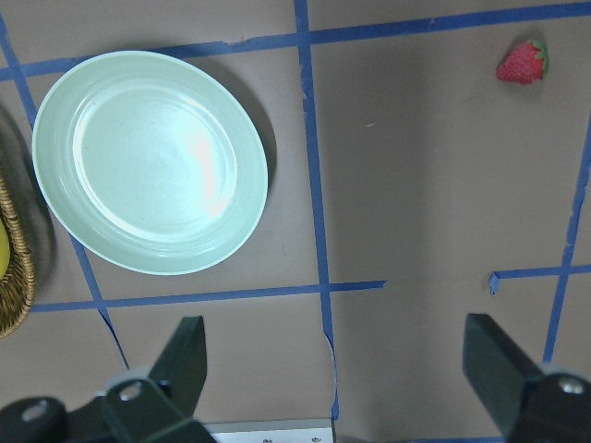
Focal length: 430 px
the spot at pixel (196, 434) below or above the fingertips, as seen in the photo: below
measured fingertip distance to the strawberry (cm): 27
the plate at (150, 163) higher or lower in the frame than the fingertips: higher
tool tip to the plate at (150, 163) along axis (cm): 23
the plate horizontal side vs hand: left
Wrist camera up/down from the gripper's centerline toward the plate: up
